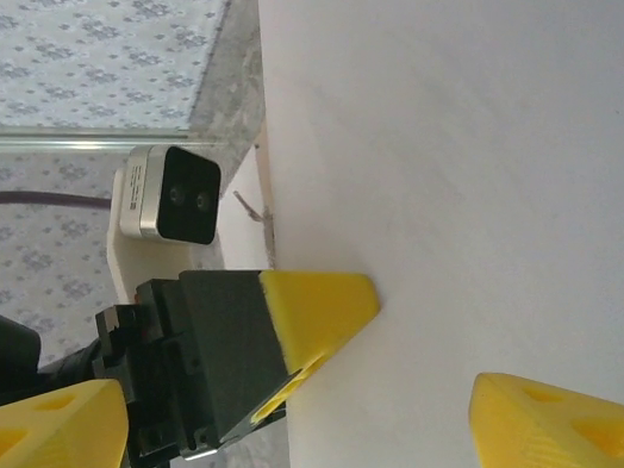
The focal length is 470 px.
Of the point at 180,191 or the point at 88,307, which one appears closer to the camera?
the point at 180,191

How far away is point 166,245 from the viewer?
8.20 inches

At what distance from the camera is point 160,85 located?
0.80 meters

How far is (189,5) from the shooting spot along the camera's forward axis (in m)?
0.63

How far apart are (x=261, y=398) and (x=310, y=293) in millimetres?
37

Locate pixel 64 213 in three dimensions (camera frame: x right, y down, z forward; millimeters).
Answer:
(-474, -39, 868)

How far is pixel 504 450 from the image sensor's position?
8.3cm

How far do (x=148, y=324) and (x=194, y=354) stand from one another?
0.02m

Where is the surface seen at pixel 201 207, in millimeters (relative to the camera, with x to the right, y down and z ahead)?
(-52, -12, 217)

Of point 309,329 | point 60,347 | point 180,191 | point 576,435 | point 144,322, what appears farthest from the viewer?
point 60,347

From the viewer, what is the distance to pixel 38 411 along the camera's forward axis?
7.5 centimetres

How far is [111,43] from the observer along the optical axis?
0.68 meters

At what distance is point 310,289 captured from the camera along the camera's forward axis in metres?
0.16

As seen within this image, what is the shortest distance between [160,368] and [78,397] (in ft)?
0.30

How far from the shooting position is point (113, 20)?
24.83 inches

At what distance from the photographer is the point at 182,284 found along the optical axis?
0.17 metres

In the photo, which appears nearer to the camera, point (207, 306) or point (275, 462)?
point (207, 306)

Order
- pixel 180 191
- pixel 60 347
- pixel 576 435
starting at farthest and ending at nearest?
pixel 60 347, pixel 180 191, pixel 576 435

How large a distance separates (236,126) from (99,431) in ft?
1.88

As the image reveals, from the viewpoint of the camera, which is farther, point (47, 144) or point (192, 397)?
point (47, 144)

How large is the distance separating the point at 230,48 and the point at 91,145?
1.462 feet

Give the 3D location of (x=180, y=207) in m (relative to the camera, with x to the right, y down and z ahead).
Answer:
(-0.059, -0.012, 0.205)

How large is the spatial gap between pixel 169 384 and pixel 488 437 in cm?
11.7
